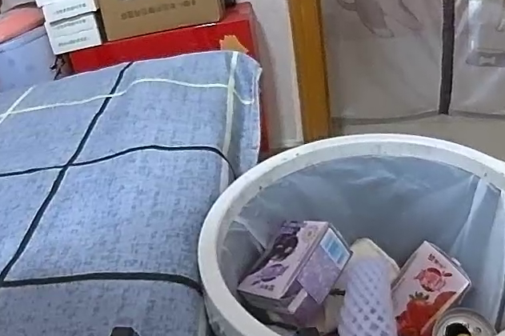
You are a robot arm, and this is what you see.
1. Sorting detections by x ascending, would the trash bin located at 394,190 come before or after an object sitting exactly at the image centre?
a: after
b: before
a
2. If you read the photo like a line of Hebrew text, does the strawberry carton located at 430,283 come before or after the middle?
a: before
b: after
a
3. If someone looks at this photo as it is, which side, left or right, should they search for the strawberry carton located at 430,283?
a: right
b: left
a
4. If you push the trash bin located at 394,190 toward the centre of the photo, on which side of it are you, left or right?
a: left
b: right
b
